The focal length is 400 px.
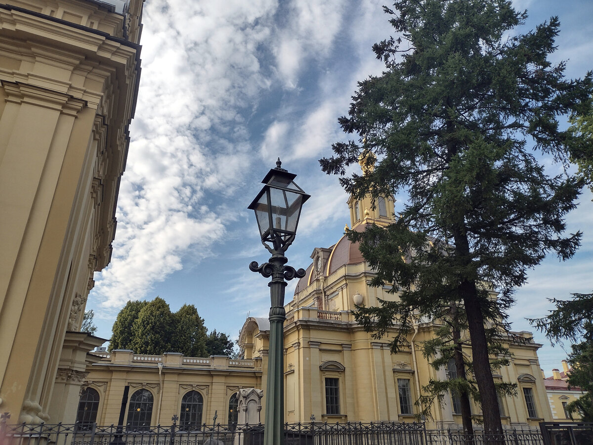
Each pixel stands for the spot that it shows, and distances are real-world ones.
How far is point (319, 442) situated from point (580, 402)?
95.3ft

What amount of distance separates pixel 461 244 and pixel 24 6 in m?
13.1

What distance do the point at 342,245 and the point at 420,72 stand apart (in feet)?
73.2

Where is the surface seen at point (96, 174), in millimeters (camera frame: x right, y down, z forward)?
(-5668, -1363, 11195)

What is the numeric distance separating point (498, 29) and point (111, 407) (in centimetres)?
2975

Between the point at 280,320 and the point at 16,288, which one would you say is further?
the point at 16,288

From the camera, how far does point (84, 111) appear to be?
8.91 m

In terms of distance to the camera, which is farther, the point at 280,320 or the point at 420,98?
the point at 420,98

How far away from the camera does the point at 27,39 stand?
8.67m

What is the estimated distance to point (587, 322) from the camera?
10.8 m

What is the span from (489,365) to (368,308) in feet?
12.1

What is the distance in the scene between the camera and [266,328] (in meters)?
32.9

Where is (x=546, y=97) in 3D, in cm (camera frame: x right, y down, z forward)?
(769, -383, 1216)

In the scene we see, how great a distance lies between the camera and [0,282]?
6.98 metres

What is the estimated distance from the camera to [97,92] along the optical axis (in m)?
9.05

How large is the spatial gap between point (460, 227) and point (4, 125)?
11242 mm

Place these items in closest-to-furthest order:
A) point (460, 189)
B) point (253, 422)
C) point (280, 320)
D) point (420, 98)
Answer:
point (280, 320), point (460, 189), point (420, 98), point (253, 422)

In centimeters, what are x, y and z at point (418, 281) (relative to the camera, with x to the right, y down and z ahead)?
(371, 178, 1206)

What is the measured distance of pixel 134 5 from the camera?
47.3 feet

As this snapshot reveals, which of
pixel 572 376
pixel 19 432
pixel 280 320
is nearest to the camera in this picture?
pixel 280 320

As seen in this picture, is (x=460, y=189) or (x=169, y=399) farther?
(x=169, y=399)

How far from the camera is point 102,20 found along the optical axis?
9.91 meters

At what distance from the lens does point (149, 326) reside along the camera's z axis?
3659cm
